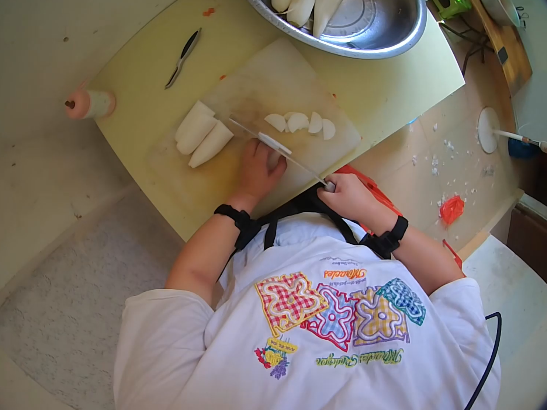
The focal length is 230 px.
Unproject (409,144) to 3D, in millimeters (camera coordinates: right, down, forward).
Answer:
(906, -397, 1266)

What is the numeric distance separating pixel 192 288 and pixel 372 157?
1.302 metres

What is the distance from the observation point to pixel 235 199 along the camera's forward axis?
1.481 ft

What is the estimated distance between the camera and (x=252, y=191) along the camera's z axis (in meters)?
0.446

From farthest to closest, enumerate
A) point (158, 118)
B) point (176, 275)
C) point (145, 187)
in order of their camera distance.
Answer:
point (145, 187)
point (158, 118)
point (176, 275)

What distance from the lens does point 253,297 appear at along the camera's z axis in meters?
0.232

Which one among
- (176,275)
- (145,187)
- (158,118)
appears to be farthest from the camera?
(145,187)

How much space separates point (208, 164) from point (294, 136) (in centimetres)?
20.2

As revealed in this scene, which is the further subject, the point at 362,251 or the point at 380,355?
the point at 362,251

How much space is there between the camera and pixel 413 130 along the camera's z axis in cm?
122.4

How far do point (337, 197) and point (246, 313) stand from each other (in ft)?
0.833

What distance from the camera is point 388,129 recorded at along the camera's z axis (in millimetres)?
501

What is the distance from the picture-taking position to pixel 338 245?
0.344m

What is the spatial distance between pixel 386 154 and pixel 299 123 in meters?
1.074

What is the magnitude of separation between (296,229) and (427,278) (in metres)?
0.260

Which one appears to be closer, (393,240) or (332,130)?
(393,240)

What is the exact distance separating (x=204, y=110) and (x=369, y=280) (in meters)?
0.420

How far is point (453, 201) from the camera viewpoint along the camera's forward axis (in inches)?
59.09

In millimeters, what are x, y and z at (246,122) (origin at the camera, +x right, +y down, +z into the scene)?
(-58, -180, 468)

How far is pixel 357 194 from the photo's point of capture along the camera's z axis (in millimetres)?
375

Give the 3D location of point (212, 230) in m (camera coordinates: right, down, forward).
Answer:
(-0.106, 0.044, 0.385)

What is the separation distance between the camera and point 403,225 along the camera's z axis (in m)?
0.344
